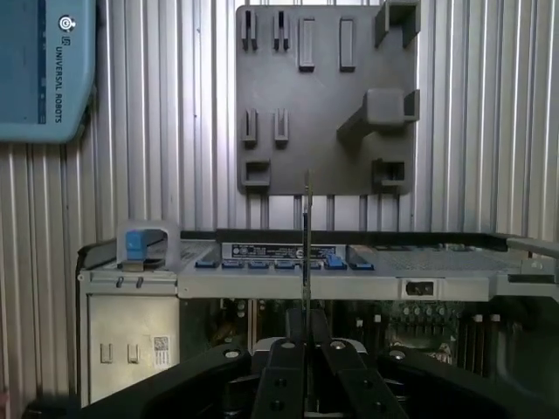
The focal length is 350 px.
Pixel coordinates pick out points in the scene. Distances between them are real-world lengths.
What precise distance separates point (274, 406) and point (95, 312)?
0.216 meters

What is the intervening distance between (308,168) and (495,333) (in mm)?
293

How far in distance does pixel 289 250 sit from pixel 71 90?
0.963 feet

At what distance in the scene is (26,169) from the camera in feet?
1.325

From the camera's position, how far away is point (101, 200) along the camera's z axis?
406 millimetres

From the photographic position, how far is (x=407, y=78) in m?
0.398

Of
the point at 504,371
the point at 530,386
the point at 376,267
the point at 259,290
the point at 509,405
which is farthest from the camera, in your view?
the point at 504,371

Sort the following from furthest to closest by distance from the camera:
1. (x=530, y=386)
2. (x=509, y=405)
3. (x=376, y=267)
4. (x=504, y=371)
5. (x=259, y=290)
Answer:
(x=504, y=371) > (x=530, y=386) > (x=376, y=267) > (x=259, y=290) > (x=509, y=405)

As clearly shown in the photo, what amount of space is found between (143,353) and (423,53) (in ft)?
1.403

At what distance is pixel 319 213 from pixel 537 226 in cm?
27.0

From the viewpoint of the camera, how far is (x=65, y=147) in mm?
404

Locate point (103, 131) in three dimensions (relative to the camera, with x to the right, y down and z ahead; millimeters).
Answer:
(-206, -97, 402)

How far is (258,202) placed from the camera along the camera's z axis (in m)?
0.410

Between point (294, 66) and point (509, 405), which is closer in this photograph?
point (509, 405)

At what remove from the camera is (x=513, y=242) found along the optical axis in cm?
35.0

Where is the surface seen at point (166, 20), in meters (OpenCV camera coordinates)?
(-0.132, -0.226, 0.398)

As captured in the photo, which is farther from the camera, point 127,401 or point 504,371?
point 504,371

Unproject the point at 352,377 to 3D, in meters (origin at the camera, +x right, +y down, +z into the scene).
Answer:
(0.019, 0.041, 0.086)

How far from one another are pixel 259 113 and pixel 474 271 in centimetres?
27.1

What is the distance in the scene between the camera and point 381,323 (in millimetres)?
398

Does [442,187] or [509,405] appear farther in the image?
[442,187]

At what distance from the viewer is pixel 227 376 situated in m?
0.095

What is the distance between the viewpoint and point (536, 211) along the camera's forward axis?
0.417 metres
